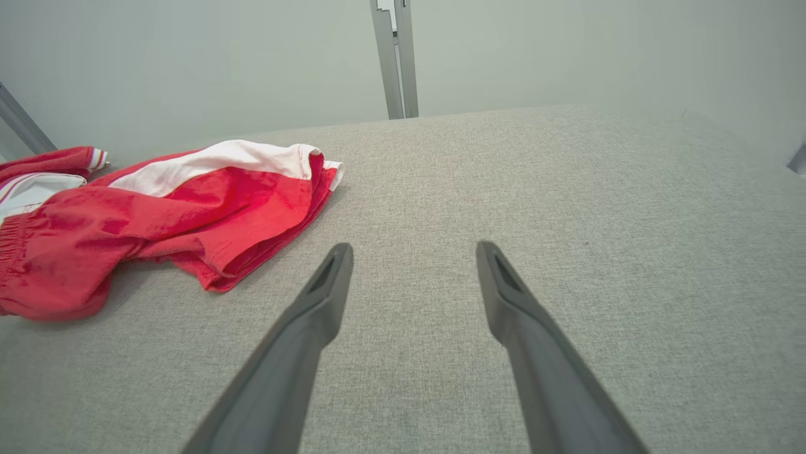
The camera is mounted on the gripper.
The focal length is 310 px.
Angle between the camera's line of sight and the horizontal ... 47°
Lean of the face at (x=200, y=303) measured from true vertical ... 90°
